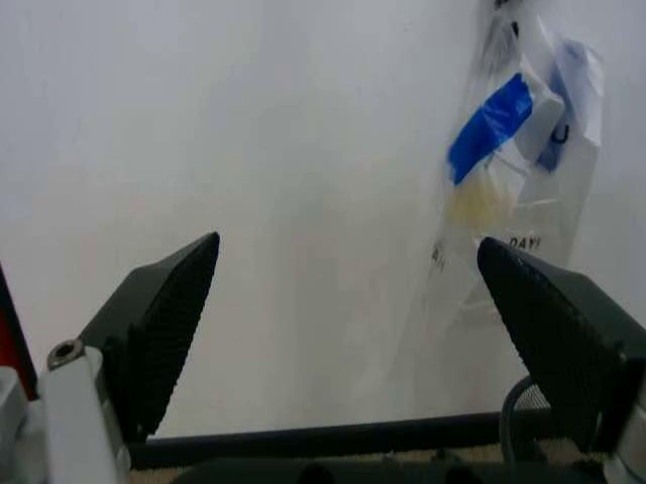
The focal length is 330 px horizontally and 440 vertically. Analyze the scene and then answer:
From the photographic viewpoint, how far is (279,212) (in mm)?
517

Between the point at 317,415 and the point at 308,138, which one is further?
the point at 317,415

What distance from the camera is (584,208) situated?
516 millimetres

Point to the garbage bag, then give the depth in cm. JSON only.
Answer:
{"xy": [504, 171], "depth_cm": 50.2}

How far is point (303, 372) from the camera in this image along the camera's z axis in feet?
1.926

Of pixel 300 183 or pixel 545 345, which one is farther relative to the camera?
pixel 300 183

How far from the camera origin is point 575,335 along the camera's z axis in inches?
3.16

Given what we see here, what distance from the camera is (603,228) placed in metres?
0.525

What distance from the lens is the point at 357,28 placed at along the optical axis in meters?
0.453

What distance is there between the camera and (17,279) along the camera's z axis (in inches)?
21.49

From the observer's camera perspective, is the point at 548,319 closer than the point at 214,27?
Yes

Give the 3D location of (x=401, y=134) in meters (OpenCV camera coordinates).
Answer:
(0.118, -0.123, 0.488)

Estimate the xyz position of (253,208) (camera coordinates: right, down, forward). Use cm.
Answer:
(-10.7, -4.3, 51.5)

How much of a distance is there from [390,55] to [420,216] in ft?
0.609

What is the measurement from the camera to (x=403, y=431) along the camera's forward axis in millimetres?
611

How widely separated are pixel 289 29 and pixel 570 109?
42.0 cm

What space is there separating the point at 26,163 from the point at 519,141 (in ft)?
2.467

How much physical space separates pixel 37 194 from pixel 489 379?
2.603 ft
